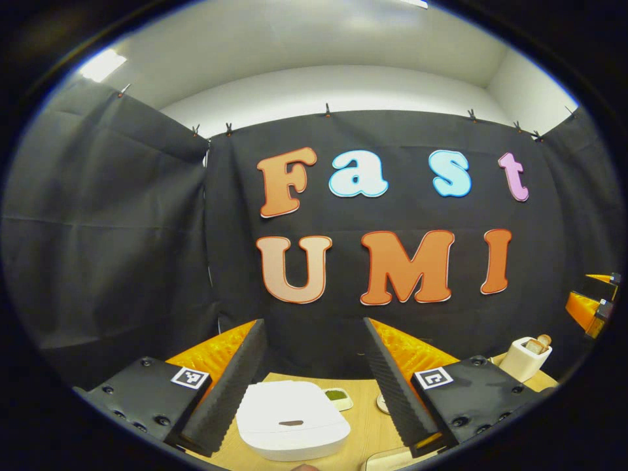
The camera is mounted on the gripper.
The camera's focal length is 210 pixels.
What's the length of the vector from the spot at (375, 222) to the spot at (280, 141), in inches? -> About 25.7 inches
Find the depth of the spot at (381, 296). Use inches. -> About 27.9 inches
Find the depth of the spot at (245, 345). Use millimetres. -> About 102 millimetres
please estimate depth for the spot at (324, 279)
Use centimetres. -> About 78.6 centimetres
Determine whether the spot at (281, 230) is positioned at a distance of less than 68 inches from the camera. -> Yes
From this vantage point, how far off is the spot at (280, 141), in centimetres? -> About 95.0 centimetres
